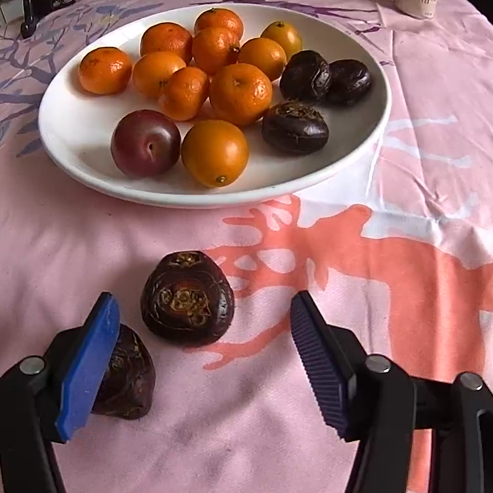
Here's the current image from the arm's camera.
Hit the red plum from its right side, as seen in the image: would it move toward the picture's middle?
A. yes B. no
B.
After flipping this image so left swaps with right, is the red plum on the left or right?
A. right B. left
A.
